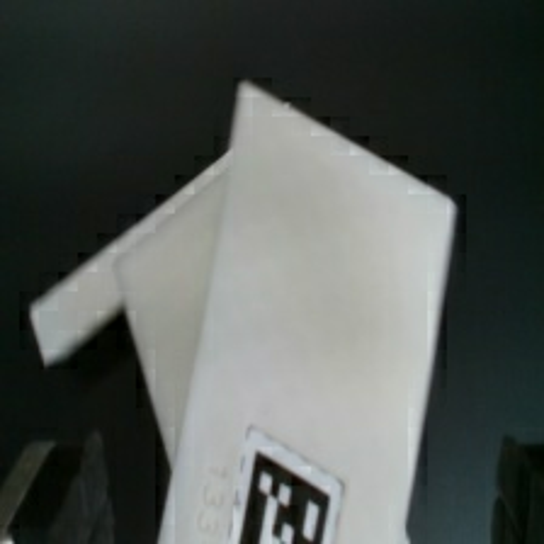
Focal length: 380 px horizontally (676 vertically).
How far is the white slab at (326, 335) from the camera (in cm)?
9.7
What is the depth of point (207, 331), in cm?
9.6
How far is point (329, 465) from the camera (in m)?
0.097
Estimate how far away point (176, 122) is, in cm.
25.2
